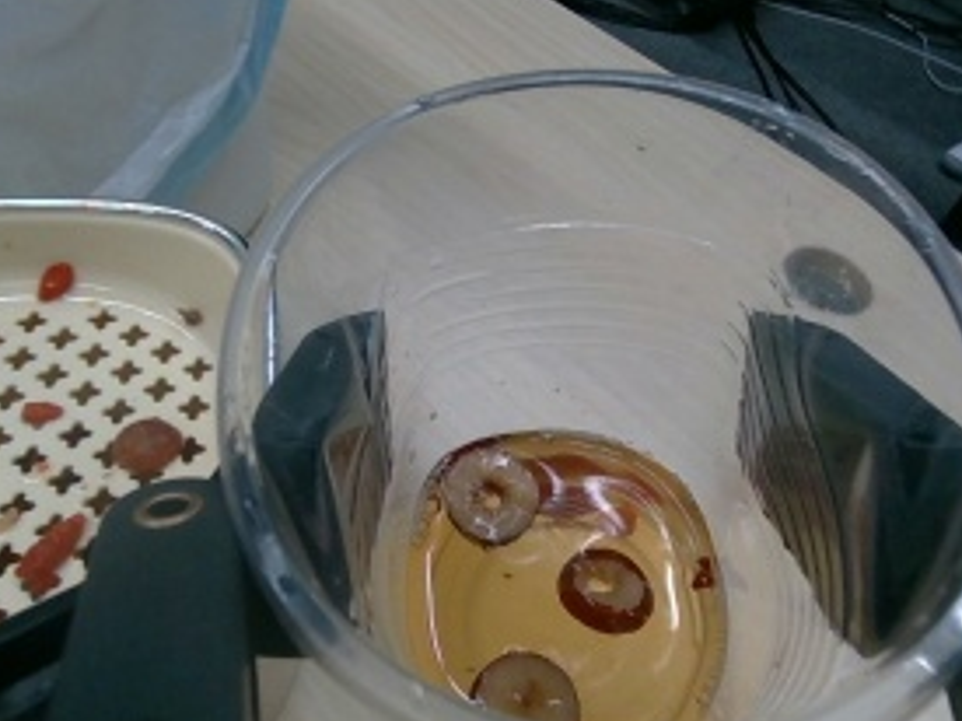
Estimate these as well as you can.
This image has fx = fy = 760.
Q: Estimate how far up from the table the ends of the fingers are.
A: About 190 mm.
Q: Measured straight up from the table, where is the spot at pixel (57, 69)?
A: About 140 mm.
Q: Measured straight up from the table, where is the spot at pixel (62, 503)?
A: About 104 mm.
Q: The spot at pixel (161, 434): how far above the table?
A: About 105 mm.
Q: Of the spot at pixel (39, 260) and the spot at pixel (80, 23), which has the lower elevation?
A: The spot at pixel (39, 260).
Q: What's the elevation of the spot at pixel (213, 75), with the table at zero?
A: About 118 mm.
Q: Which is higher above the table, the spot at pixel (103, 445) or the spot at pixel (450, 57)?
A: The spot at pixel (103, 445).
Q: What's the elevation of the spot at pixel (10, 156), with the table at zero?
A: About 116 mm.
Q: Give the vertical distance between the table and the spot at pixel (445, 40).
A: About 0 mm.
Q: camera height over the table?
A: About 280 mm.
